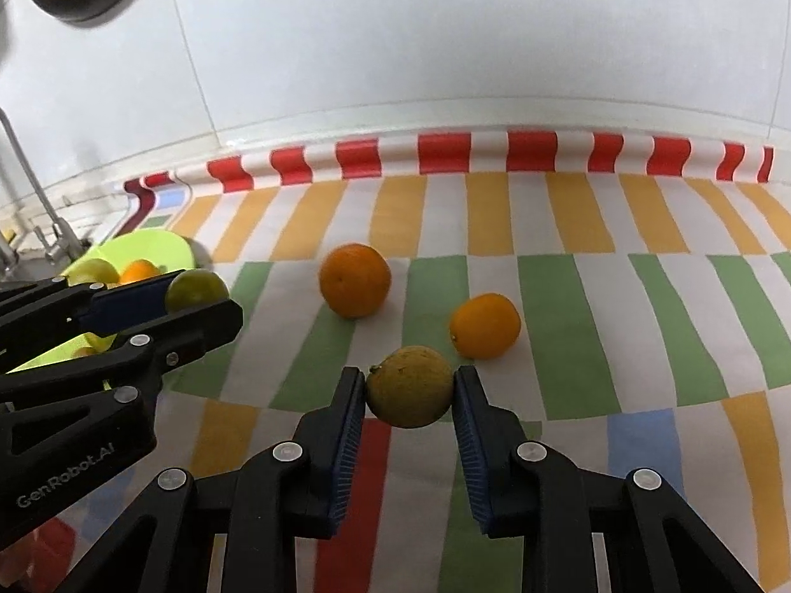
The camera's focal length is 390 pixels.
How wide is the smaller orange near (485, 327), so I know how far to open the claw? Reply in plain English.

About 3.5 cm, judging by the image.

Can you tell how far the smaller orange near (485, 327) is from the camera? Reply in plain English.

Its depth is about 18.2 cm.

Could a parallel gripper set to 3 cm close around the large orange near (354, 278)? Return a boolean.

false

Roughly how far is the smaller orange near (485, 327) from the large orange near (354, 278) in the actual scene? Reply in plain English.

The distance is about 7.3 cm.

